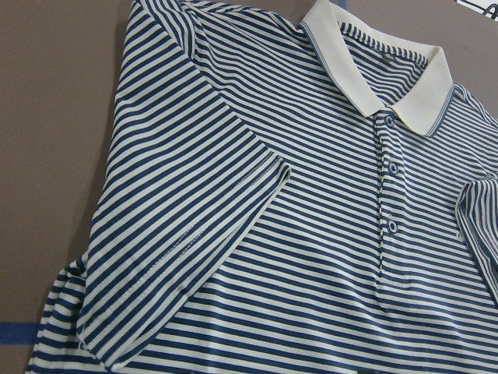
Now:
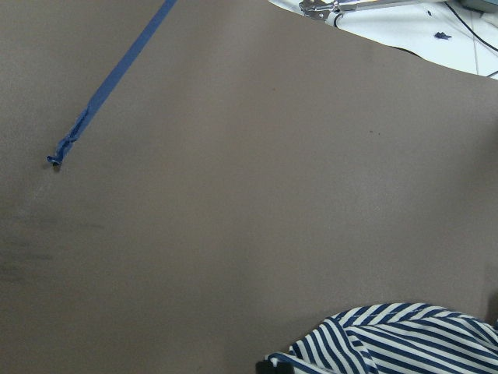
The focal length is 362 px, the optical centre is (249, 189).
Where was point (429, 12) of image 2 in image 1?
out of view
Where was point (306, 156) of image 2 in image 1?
out of view
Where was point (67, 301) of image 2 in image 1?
out of view
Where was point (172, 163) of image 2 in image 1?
out of view
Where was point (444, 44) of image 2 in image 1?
out of view
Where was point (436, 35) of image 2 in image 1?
out of view
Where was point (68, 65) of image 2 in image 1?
out of view
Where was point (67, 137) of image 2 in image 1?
out of view
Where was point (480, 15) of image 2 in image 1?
out of view
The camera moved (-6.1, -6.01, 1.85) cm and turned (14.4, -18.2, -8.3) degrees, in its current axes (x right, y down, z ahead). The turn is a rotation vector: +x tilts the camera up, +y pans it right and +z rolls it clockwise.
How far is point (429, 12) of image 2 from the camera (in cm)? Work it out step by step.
Match in image 1: out of view, so can't triangulate
Depth ≈ 63.0 cm
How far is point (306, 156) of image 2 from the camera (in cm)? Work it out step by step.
Match in image 1: out of view, so can't triangulate
Depth ≈ 28.3 cm
